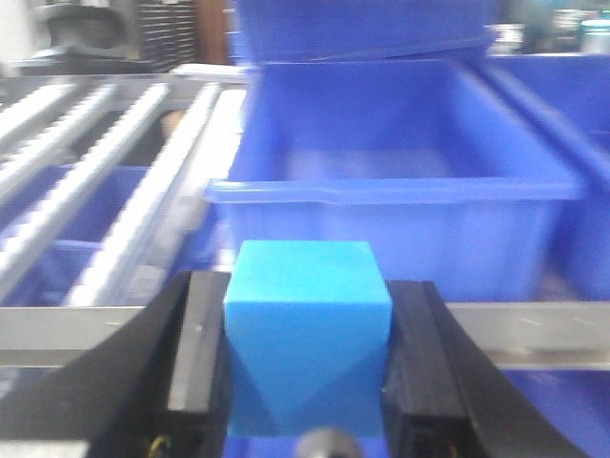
Input: What depth would a depth sensor at the camera report for the spot at pixel (332, 261)?
Output: I'd estimate 111 mm.
Input: Depth to the spot at pixel (285, 345), please.
Output: Maybe 99 mm.
Input: Quick one: depth of the spot at pixel (180, 73)?
Output: Its depth is about 1260 mm.
Input: The bright blue block at (307, 334) is how far from the camera?
Output: Roughly 98 mm from the viewpoint.
